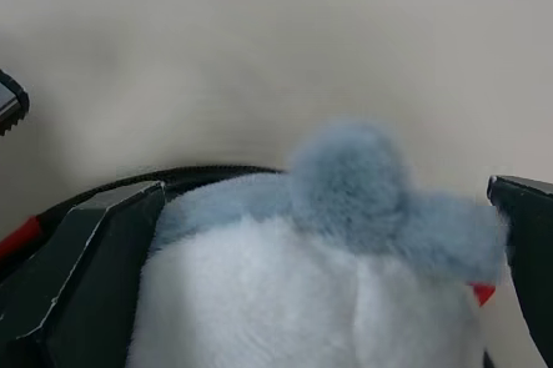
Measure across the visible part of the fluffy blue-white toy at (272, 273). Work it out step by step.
True size ≈ 6.3 cm
Edges: (152, 253), (475, 309)
Size in the image = sqrt((475 - 152)^2 + (309 - 253)^2) = 328 px
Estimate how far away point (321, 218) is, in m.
0.090
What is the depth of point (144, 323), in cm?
8.4
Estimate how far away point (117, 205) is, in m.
0.083
